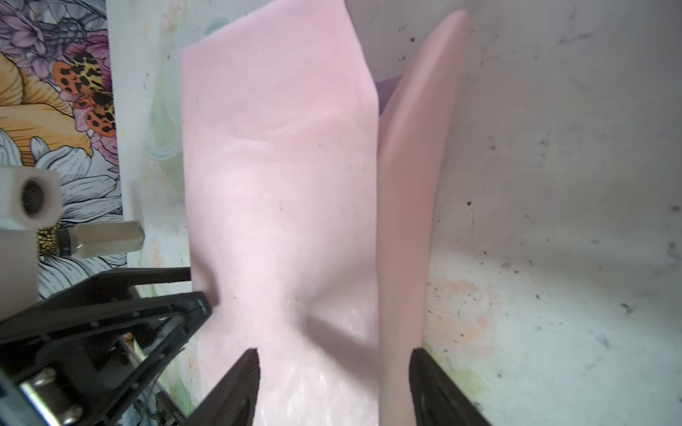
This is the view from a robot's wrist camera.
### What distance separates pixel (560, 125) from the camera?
4.2in

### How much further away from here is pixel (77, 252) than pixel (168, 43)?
1.9in

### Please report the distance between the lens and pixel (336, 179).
3.3in

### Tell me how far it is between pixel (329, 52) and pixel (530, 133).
4.0in

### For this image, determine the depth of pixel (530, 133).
4.5in

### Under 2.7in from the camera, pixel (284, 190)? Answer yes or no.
No

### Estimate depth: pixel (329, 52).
3.1in

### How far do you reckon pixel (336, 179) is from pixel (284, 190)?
1.0in

